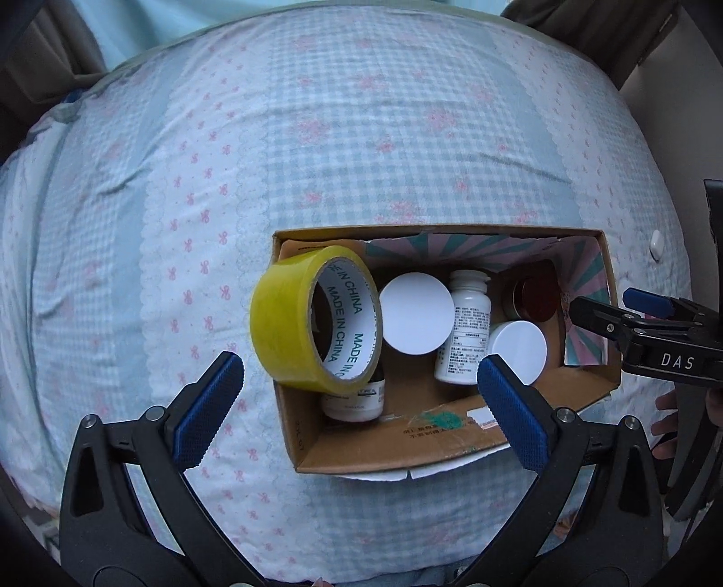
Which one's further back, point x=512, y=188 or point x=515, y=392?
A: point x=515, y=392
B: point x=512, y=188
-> B
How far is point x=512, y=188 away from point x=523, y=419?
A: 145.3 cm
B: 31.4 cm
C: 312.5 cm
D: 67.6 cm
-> B
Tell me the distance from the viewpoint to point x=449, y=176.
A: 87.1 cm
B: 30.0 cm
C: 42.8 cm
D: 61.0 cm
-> B
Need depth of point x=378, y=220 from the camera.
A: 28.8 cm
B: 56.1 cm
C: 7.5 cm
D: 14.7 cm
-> A
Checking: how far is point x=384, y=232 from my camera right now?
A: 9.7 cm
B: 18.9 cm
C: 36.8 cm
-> B
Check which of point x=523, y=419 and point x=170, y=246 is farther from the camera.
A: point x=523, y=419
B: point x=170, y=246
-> B
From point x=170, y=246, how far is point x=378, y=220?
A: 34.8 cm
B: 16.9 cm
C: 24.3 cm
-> C
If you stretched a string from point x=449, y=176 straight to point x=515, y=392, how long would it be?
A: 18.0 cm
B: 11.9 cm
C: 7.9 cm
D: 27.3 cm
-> D
